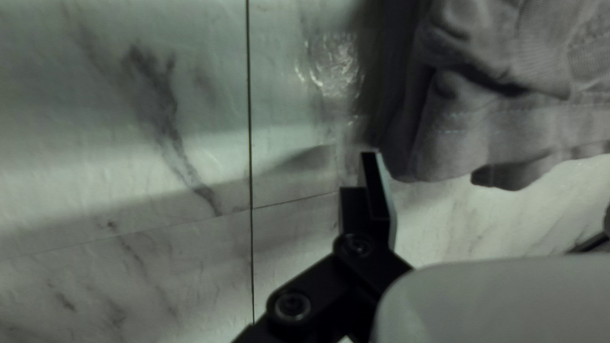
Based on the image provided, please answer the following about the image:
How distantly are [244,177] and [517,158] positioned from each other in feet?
0.33

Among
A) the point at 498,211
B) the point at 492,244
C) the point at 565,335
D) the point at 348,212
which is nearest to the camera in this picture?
the point at 565,335

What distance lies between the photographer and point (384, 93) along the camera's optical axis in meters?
0.15

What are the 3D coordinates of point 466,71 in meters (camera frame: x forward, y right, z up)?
(0.119, 0.046, 0.028)

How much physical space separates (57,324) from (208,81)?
0.386 ft

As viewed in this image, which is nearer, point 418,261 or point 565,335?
point 565,335

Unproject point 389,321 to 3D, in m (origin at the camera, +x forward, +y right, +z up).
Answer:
(0.073, 0.014, -0.025)

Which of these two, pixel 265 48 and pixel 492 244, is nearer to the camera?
pixel 265 48

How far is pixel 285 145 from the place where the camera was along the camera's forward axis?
15.4 centimetres

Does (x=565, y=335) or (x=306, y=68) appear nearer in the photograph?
(x=565, y=335)

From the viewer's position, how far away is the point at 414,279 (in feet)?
0.26

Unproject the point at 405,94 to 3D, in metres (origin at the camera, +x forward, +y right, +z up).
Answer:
(0.137, 0.033, 0.025)

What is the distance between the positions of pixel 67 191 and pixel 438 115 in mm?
117

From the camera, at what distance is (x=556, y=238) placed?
0.932 ft

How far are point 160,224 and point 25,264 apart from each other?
44 mm

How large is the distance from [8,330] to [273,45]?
14.5 cm

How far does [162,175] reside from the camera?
0.471 feet

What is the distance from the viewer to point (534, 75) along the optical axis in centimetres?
12.2

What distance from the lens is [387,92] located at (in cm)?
15.1

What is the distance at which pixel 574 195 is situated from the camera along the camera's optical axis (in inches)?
10.04

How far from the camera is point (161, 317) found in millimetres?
190

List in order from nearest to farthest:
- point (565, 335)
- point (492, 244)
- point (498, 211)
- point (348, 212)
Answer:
1. point (565, 335)
2. point (348, 212)
3. point (498, 211)
4. point (492, 244)

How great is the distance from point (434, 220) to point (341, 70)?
0.11 metres
